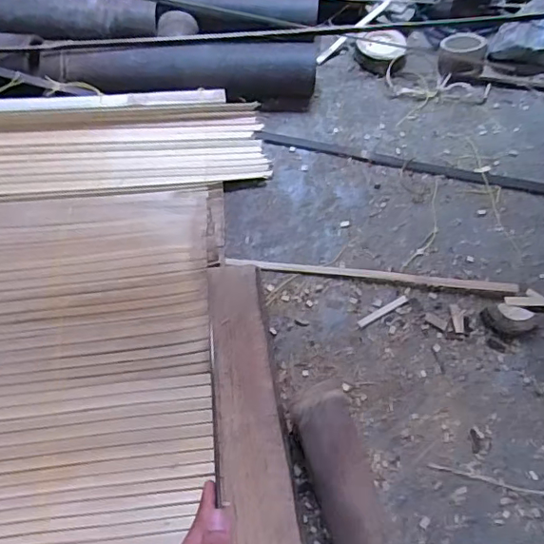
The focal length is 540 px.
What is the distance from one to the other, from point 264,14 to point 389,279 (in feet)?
1.495

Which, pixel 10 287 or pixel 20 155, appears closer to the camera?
pixel 10 287

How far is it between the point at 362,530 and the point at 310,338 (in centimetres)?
23.6

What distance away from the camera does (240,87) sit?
782 mm

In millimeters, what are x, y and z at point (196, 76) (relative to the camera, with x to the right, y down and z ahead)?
(-109, -281, 774)

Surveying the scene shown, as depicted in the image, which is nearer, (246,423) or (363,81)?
(246,423)

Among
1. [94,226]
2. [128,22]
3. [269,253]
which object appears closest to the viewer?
[94,226]

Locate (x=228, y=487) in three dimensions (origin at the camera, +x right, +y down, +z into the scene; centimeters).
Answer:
(-4.4, 21.9, 54.7)

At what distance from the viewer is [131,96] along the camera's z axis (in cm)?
77.5

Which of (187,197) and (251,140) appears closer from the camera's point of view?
(187,197)

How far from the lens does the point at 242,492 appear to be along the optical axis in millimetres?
544

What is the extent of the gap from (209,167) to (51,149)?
8.83 inches

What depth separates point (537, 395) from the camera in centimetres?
64.2

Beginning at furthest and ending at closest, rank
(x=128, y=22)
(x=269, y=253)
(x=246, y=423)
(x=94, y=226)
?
(x=128, y=22), (x=269, y=253), (x=94, y=226), (x=246, y=423)

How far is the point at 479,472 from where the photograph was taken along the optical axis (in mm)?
599

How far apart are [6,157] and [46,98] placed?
102 millimetres

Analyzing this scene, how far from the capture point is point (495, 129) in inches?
31.90

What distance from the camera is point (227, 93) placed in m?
0.785

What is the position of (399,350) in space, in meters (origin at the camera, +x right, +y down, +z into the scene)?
(0.158, 0.097, 0.664)

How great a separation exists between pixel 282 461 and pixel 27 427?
0.273 m

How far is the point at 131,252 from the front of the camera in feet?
2.069

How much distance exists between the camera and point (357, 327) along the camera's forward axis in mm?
676

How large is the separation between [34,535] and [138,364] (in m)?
0.191
